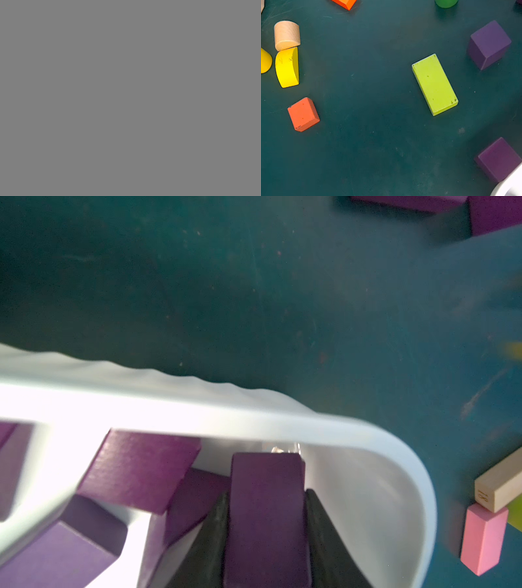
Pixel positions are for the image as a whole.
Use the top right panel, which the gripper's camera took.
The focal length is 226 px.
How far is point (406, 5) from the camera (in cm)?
29.2
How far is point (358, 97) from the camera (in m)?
0.28
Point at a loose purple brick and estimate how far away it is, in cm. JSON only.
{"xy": [497, 160], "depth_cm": 21.3}
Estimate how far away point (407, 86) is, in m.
0.27
